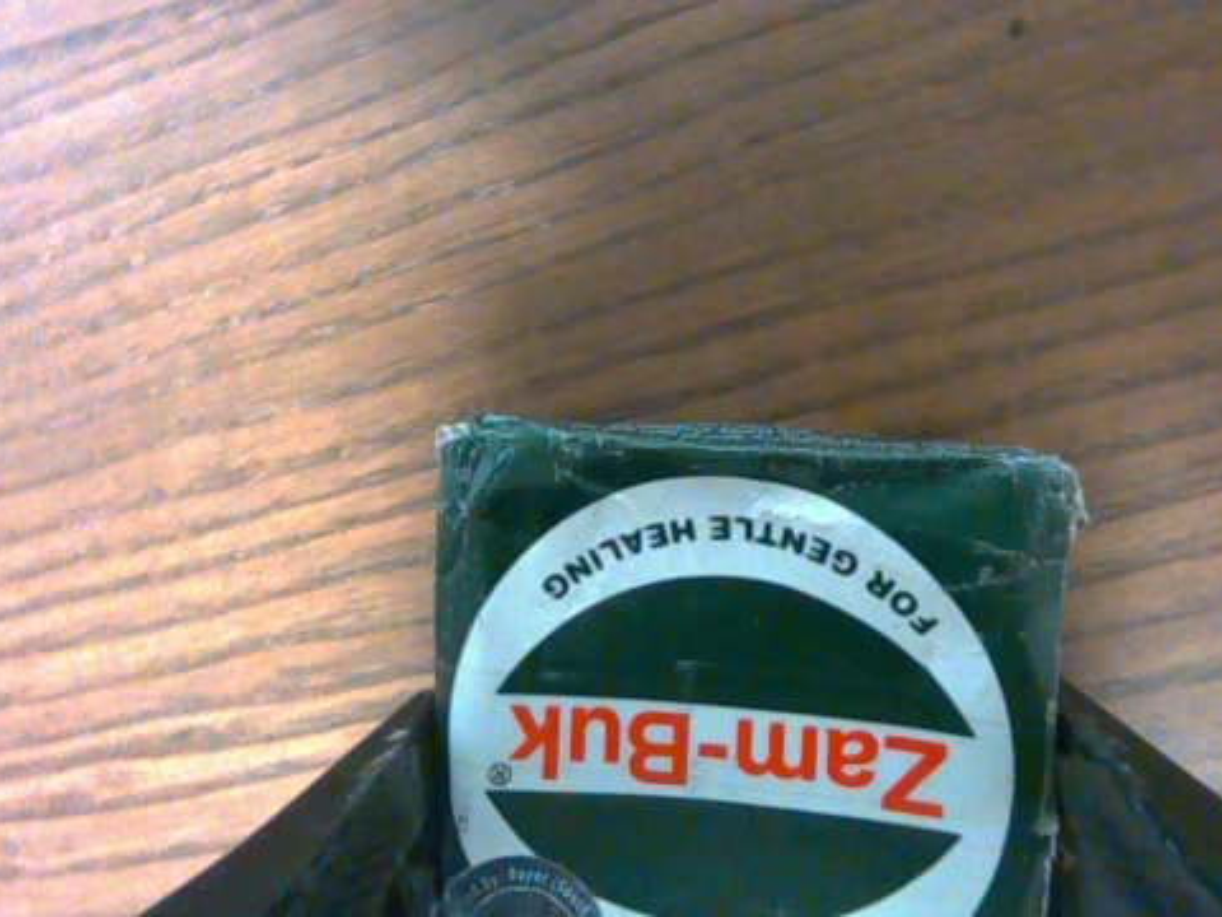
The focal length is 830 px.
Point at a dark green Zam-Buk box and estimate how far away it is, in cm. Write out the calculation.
Pixel: (749, 602)
Edge pixels: (440, 660), (1055, 685)
Span in pixels = √((1055 − 440)² + (685 − 660)²) = 616 px
True span ≈ 5.9 cm
Distance from the camera = focal length × true span / span in pixels = 830 × 5.9 / 616 = 7.9 cm
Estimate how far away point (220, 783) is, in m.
0.116
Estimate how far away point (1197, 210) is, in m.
0.095
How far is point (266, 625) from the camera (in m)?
0.115
